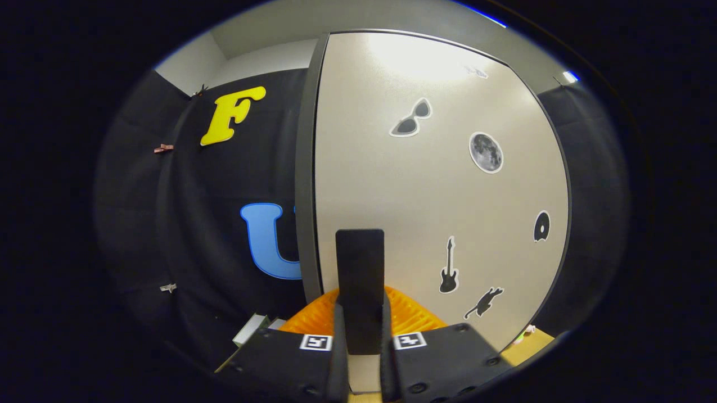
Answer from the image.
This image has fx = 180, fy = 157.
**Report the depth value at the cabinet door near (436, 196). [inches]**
5.8 in

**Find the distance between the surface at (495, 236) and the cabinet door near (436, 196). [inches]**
3.4 in

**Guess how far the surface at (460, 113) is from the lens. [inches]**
6.0 in

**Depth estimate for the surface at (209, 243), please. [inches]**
20.6 in

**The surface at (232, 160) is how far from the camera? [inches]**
22.8 in

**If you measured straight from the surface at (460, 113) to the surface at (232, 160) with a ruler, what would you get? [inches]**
29.0 in

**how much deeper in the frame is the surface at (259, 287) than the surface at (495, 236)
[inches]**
16.0 in

